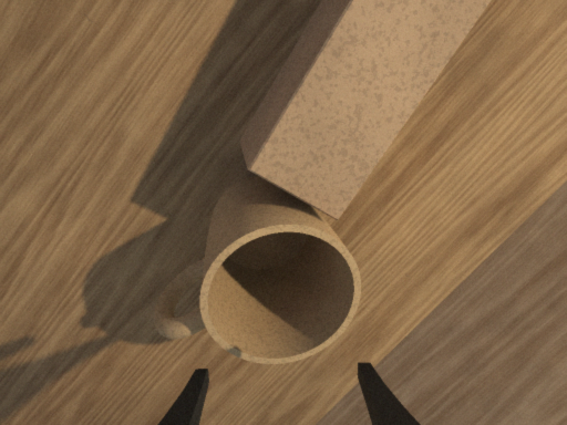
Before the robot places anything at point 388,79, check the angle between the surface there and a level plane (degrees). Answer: About 0°
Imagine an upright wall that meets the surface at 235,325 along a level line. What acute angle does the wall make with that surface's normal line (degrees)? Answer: About 89°
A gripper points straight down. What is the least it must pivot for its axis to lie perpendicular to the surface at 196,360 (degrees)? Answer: About 0°
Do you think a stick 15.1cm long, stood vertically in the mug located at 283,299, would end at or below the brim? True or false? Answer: False
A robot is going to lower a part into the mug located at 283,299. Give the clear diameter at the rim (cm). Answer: About 6.4cm
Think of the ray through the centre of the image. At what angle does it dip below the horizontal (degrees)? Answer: About 67°
